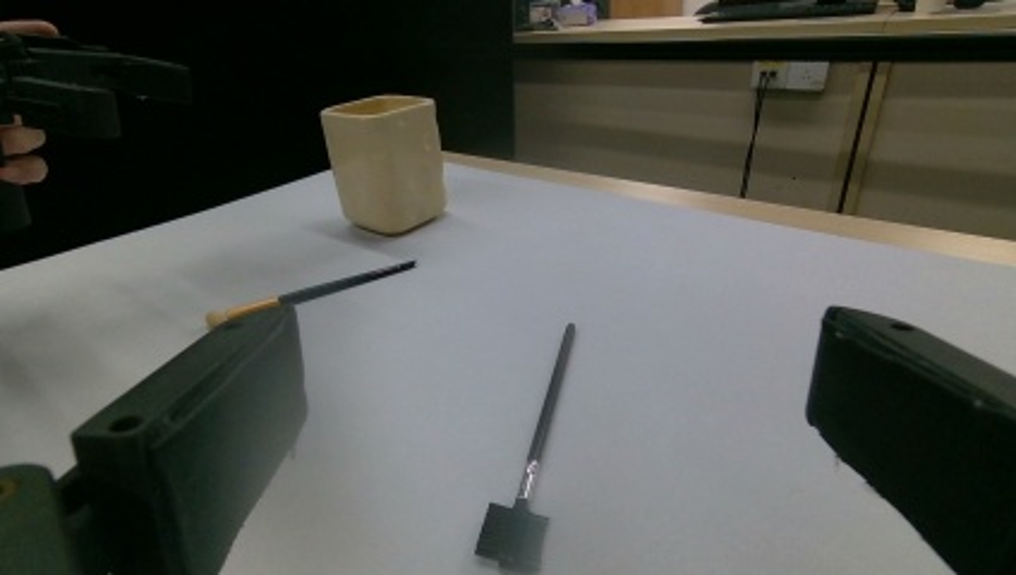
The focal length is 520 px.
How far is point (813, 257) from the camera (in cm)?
38.3
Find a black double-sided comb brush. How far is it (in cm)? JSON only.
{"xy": [509, 545], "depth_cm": 20.1}
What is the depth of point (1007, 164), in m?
1.146
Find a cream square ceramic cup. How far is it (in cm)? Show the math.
Pixel: (382, 137)
Edge pixels: (334, 172), (440, 157)
Apparent size = √((440 - 334)² + (172 - 157)²) = 107 px
True size ≈ 9.7 cm
Depth = focal length · true size / apparent size = 520 · 9.7 / 107 = 47.1 cm
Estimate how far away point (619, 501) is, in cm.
21.6
